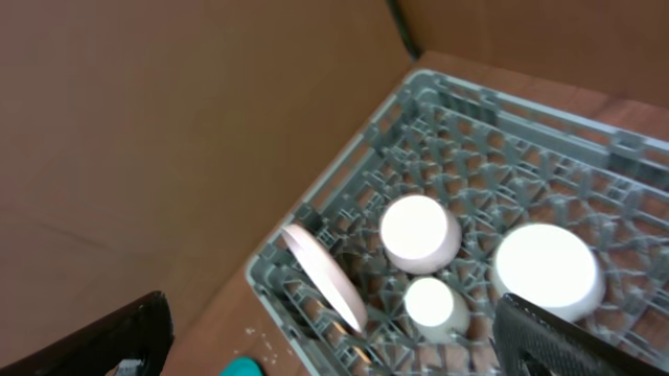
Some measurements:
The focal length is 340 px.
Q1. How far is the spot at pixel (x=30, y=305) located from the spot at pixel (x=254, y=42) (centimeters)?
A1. About 53.5 centimeters.

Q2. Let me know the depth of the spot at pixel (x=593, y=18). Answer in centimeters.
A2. About 45.3 centimeters.

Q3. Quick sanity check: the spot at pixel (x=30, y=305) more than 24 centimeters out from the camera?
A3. Yes.

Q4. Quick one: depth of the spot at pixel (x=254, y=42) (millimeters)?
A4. About 538 millimeters.

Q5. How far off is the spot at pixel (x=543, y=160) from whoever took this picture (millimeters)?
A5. About 482 millimeters.

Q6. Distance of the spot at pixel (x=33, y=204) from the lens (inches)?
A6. About 18.0 inches.

